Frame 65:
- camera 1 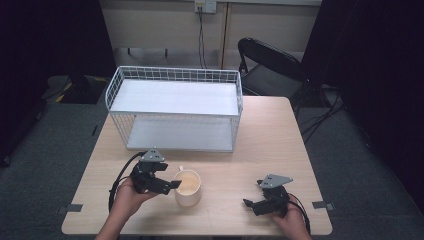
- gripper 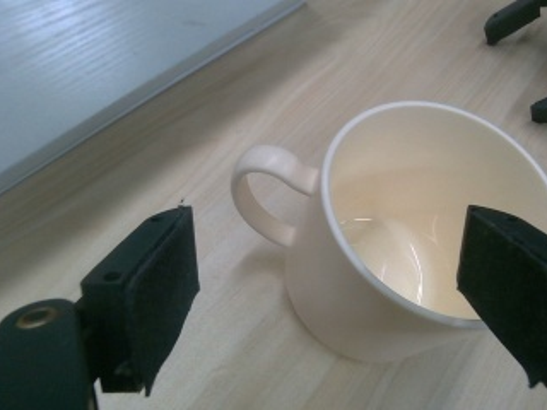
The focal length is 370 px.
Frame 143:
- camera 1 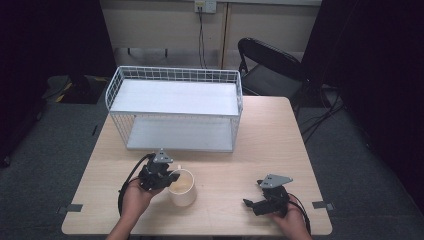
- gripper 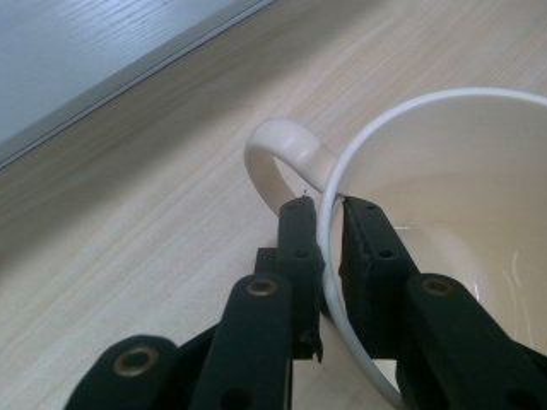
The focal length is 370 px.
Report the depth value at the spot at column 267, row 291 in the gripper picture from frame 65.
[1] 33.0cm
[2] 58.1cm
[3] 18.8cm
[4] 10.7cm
[3] 18.8cm
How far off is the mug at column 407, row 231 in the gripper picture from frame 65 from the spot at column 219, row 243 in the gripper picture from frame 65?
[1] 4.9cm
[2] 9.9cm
[2] 9.9cm
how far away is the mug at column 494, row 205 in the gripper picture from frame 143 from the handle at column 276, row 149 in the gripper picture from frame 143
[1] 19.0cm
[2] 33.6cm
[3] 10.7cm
[3] 10.7cm
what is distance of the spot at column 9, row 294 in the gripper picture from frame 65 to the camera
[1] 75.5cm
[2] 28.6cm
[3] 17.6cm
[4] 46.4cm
[3] 17.6cm
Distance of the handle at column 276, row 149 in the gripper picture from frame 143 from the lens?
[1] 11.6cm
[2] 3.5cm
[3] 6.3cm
[1] 11.6cm
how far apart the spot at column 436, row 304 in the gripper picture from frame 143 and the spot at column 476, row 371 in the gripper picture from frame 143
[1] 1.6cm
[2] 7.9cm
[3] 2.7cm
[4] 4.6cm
[1] 1.6cm
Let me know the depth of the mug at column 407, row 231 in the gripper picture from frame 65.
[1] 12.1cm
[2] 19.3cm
[2] 19.3cm
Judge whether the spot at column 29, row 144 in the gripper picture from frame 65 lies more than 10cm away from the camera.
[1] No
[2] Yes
[2] Yes
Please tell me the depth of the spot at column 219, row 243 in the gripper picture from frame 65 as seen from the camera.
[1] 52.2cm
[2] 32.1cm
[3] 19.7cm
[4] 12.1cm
[3] 19.7cm
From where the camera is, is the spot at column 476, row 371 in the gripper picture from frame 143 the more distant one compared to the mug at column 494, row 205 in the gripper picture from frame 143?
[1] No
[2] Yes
[1] No
